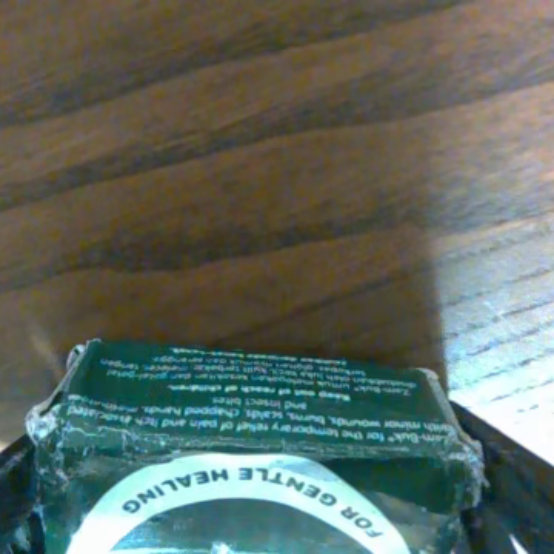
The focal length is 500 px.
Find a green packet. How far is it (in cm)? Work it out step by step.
Position in the image: (214, 451)
Endpoints: (36, 447), (479, 447)
Size in pixels = 479 - 36 = 443 px
Physical size ≈ 6.4 cm
Distance from the camera = focal length · physical size / size in pixels = 500 · 6.4 / 443 = 7.2 cm
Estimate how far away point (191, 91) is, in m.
0.075
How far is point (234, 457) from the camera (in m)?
0.066
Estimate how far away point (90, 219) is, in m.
0.083
